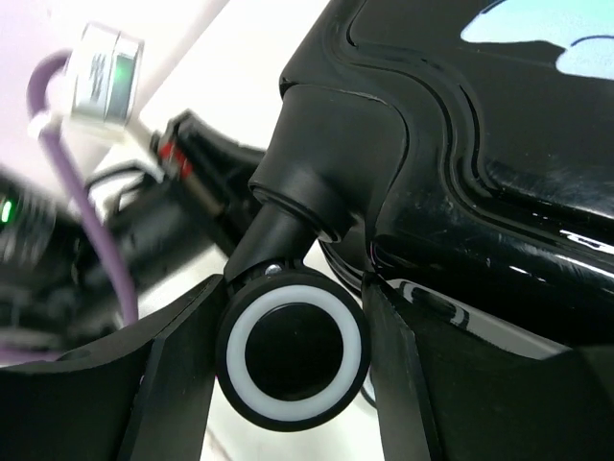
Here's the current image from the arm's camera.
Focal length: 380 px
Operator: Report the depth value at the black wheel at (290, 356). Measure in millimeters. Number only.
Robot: 115
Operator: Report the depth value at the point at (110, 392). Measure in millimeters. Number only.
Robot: 60
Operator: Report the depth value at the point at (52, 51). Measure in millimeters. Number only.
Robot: 573
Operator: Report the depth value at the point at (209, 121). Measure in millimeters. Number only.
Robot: 550
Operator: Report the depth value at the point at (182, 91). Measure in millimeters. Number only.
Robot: 620
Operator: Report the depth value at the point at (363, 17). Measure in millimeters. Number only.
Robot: 129
